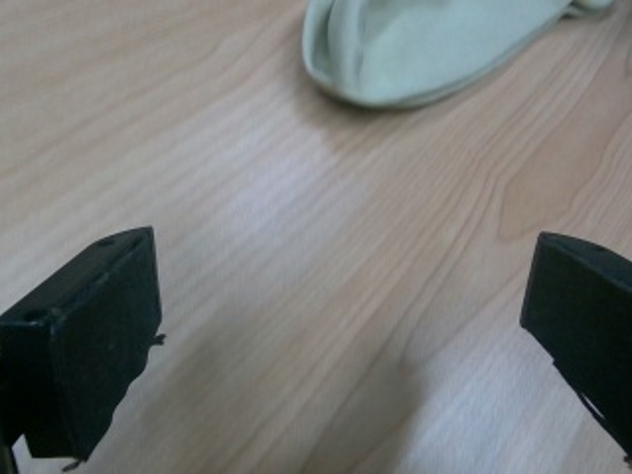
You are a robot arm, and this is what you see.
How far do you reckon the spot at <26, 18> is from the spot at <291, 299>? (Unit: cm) Best guess: 15.1cm.
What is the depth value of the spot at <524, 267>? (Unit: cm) Close to 14.4cm.
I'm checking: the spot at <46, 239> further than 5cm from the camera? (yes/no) Yes
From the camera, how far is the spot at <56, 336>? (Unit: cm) It's about 5.9cm away.
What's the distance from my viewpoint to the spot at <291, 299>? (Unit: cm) It's about 12.5cm away.
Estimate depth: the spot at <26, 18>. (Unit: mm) I'd say 161mm.
